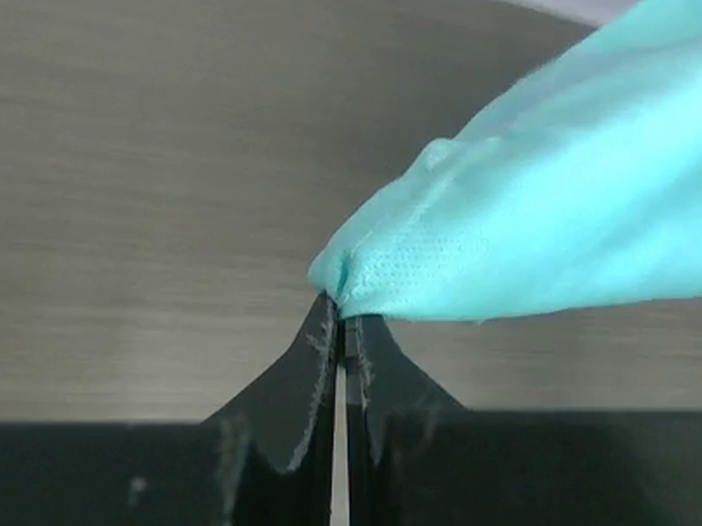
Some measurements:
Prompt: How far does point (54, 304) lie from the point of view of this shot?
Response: 439 millimetres

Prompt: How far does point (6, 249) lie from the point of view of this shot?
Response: 435 millimetres

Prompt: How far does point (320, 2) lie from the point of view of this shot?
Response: 564 millimetres

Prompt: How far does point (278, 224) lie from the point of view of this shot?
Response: 507 millimetres

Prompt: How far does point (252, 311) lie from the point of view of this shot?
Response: 486 millimetres

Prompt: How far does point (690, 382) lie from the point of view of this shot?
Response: 624 millimetres

